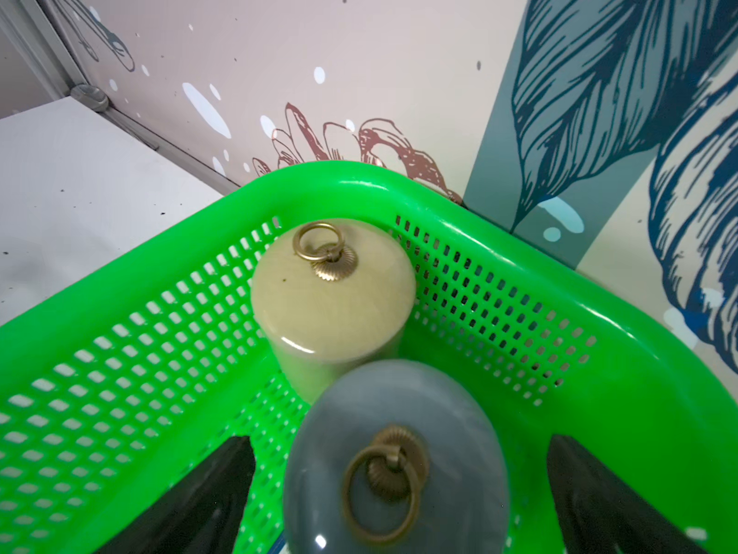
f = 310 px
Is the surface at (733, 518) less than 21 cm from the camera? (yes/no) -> Yes
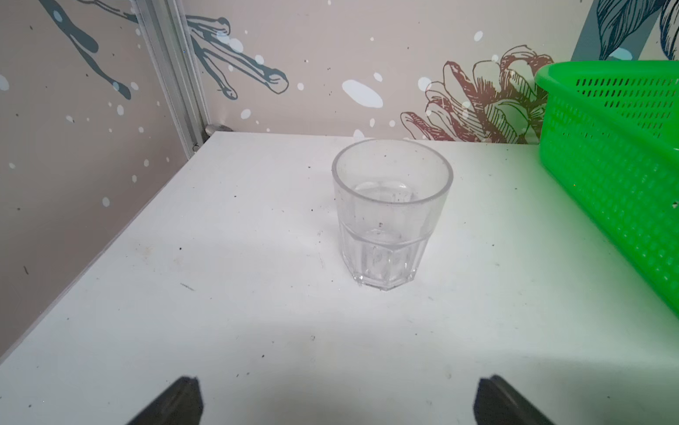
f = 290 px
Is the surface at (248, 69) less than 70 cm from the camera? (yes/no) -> Yes
